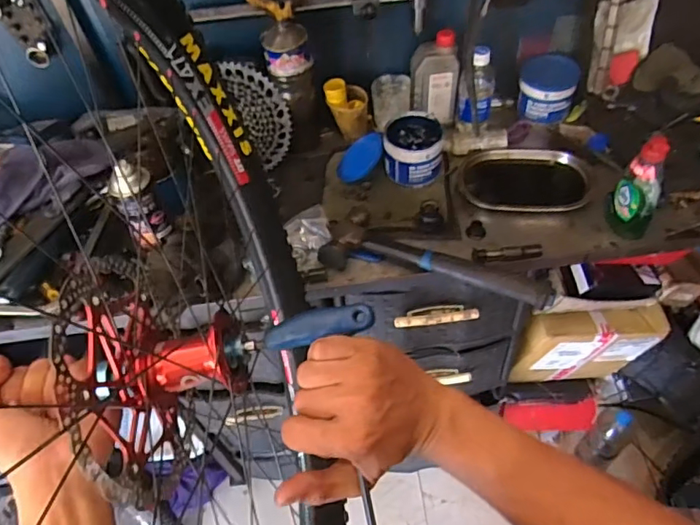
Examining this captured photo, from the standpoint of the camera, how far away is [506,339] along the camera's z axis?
3.331 ft

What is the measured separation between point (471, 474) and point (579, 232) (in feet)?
1.789

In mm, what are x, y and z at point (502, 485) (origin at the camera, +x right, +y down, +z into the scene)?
(111, 163, 382)

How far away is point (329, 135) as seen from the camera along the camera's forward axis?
3.397 feet

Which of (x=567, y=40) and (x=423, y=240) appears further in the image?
(x=567, y=40)

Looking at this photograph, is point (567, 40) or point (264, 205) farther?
point (567, 40)

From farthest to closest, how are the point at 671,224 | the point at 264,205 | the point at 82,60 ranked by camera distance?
1. the point at 82,60
2. the point at 671,224
3. the point at 264,205

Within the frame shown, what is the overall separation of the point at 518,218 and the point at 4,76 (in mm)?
901

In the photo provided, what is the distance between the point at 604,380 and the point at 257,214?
3.762 feet

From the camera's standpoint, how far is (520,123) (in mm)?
1035

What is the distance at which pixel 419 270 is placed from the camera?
0.797m

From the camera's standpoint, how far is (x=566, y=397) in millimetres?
1351

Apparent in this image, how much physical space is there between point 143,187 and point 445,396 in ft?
1.928

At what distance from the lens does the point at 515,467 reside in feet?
1.252

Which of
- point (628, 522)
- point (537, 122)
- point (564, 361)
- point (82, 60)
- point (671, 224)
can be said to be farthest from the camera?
point (564, 361)

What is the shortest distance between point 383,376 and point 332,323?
0.190 ft

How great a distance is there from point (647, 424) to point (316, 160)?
1.222 m

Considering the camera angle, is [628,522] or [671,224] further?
[671,224]

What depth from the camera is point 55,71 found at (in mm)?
936

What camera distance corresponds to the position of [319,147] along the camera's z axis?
1044 mm

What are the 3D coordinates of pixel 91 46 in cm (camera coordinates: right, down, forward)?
(-43.5, -36.4, 88.0)

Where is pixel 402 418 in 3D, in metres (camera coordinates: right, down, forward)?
(0.038, 0.113, 0.380)

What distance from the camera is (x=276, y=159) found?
38.12 inches
